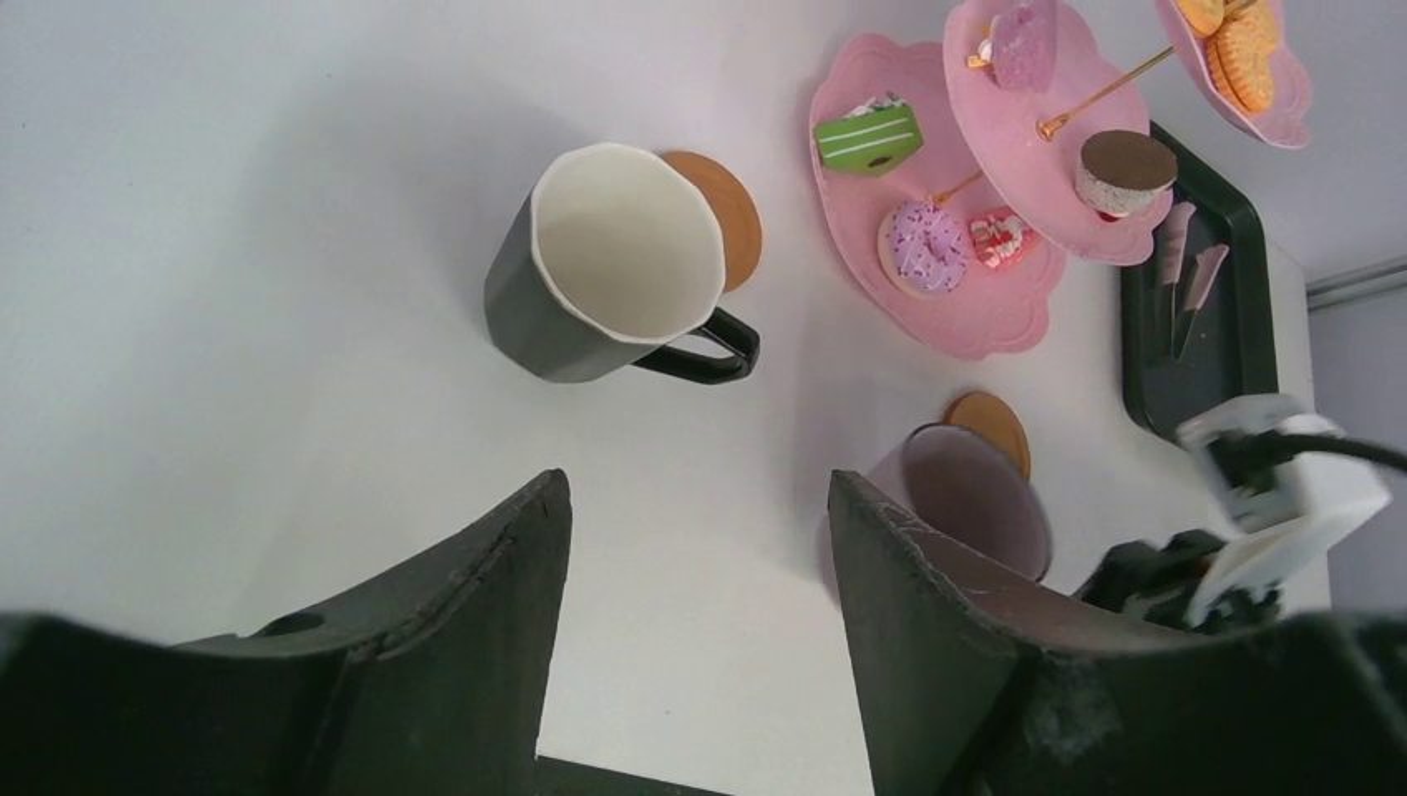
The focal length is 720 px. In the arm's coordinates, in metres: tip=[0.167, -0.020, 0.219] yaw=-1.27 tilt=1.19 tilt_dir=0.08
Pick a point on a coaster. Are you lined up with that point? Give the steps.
Coaster: at (730, 199)
Spot straight below the gripper: (477, 542)
Error right in the image: about 0.135 m
Error up in the image: about 0.213 m
Image right, in the arm's axes = (cos(yaw), sin(yaw)) = (cos(-1.27), sin(-1.27)) = (0.296, -0.955)
Image up, in the arm's axes = (-sin(yaw), cos(yaw)) = (0.955, 0.296)
Move = error right * image right + error up * image up = 0.135 * (0.296, -0.955) + 0.213 * (0.955, 0.296) = (0.243, -0.066) m
New position = tip + move = (0.167, -0.020) + (0.243, -0.066) = (0.410, -0.086) m
Distance to move = sqrt(0.243^2 + (-0.066)^2) = 0.252 m
Lined up (within 0.02 m)? 0.252 >= 0.02, so no
